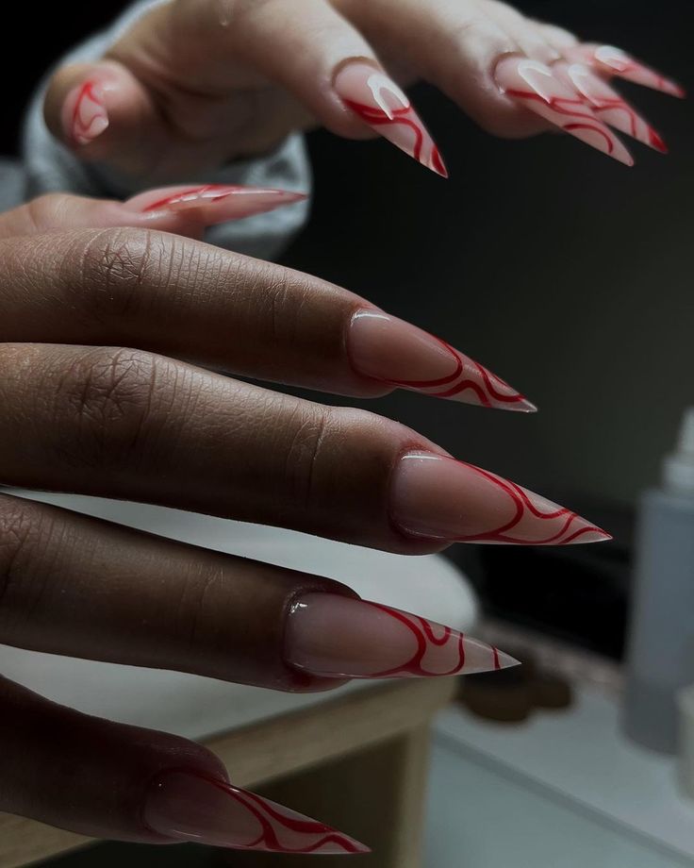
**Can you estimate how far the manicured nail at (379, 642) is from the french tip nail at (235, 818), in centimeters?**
about 3cm

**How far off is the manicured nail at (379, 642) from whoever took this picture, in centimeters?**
about 16cm

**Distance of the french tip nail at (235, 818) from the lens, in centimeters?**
about 16cm

